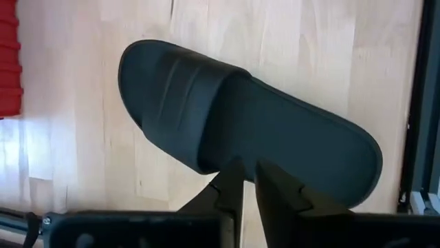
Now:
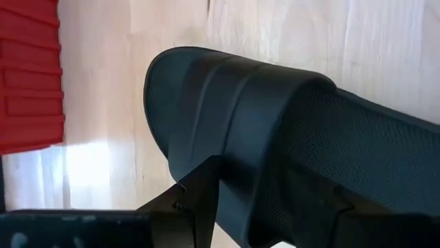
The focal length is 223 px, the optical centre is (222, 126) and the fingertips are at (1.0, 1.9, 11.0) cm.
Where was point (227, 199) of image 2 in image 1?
[181, 138]
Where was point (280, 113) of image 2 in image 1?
[216, 91]
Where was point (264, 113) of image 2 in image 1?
[208, 91]
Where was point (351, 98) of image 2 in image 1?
[259, 83]
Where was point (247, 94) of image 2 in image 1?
[199, 77]
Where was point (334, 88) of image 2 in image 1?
[250, 77]
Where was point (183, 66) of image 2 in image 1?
[153, 55]
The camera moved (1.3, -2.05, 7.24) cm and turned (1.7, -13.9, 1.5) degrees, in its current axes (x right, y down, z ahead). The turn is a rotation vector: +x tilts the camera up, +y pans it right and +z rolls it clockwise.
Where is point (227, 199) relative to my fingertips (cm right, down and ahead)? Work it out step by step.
Match in image 1: (181, 138)
Lens distortion: small
With the camera's turn undone = (181, 138) rotated by (-1.7, 13.9, -1.5) degrees = (236, 145)
Parallax in y = 145 - 199 = -54 px
Pixels from centre = 145 - 126 = 19 px
Depth = (focal length * move down - pixels from centre * move ahead) / parallax = (223 * (-2.05) - 19 * 7.24) / (-54) = (-457.15 - 137.56) / (-54) = -594.71 / (-54) = 11.0 cm
Right of the camera = (x - centre x) * depth / focal length = (227 - 222) * 11.0 / 223 = 0.2 cm
Down from the camera = (y - centre y) * depth / focal length = (199 - 126) * 11.0 / 223 = 3.6 cm
From the fingertips = (right, down, depth) - fingertips = (0.2, 3.6, 11.0) - (1.0, 1.9, 11.0) = (-0.8, 1.7, 0.0) cm
Would the fingertips close on that exact spot? maybe
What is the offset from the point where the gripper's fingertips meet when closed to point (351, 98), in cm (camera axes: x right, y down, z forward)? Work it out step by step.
Match in image 1: (259, 83)
Lens distortion: small
With the camera's turn undone = (259, 83) rotated by (-1.7, 13.9, -1.5) degrees = (317, 85)
Parallax in x = 317 - 351 = -34 px
Pixels from centre = 317 - 222 = 95 px
Depth = (focal length * move right - pixels from centre * move ahead) / parallax = (223 * 1.3 - 95 * 7.24) / (-34) = (289.9 - 687.8) / (-34) = -397.9 / (-34) = 11.7 cm
Right of the camera = (x - centre x) * depth / focal length = (351 - 222) * 11.7 / 223 = 6.8 cm
Down from the camera = (y - centre y) * depth / focal length = (98 - 126) * 11.7 / 223 = -1.5 cm
From the fingertips = (right, down, depth) - fingertips = (6.8, -1.5, 11.7) - (1.0, 1.9, 11.0) = (5.8, -3.4, 0.7) cm
Would the fingertips close on that exact spot? no
